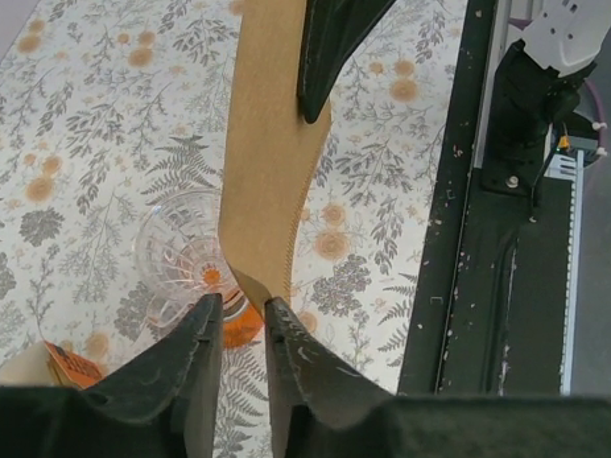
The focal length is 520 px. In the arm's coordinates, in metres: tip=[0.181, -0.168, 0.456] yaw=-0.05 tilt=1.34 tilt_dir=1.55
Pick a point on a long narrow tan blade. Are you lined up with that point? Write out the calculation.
Long narrow tan blade: at (275, 148)
Spot straight below the gripper: (298, 450)
Gap right in the image ≈ 0.011 m, after correcting for the viewing angle (in raw pixels, the point is left of the landing spot)
Gap up in the image ≈ 0.050 m
Image right, in the arm's axes = (cos(yaw), sin(yaw)) = (cos(-0.05), sin(-0.05)) = (0.999, -0.050)
Image up, in the arm's axes = (-sin(yaw), cos(yaw)) = (0.050, 0.999)
Move = gap right × image right + gap up × image up = 0.011 × (0.999, -0.050) + 0.050 × (0.050, 0.999) = (0.013, 0.049) m
New position = tip + move = (0.181, -0.168) + (0.013, 0.049) = (0.194, -0.119) m
Length of the move = √(0.013² + 0.049²) = 0.051 m
Lined up (within 0.02 m)? 0.051 ≥ 0.02, so no
